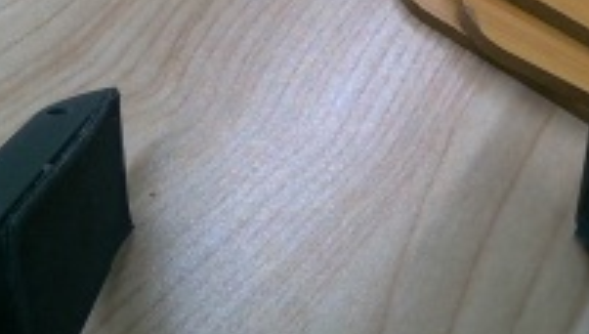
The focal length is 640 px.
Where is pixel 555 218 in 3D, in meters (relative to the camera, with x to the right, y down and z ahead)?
(0.042, 0.008, 0.104)

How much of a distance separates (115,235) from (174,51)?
37 millimetres

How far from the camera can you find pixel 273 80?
113mm

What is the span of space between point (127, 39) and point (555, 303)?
0.280 ft

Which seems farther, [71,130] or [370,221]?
[370,221]

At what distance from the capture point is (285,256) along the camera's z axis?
10.2 cm

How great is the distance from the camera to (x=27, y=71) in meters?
0.114

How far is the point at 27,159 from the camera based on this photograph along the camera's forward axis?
0.239ft

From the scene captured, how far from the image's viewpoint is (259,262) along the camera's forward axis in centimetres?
10.2

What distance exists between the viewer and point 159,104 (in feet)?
0.366

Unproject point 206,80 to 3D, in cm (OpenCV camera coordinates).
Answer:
(-1.6, -1.6, 11.3)

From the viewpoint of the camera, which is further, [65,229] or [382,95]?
[382,95]

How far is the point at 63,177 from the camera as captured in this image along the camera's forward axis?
0.072 m

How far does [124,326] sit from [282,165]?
0.115ft

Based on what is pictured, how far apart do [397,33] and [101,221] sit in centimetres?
6.4

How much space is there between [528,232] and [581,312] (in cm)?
1.4

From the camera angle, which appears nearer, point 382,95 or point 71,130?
point 71,130

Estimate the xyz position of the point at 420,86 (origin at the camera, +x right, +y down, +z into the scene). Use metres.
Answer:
(0.023, -0.015, 0.113)

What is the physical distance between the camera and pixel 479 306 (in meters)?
0.099

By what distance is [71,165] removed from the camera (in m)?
0.074

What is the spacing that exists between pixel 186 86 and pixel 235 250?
31mm
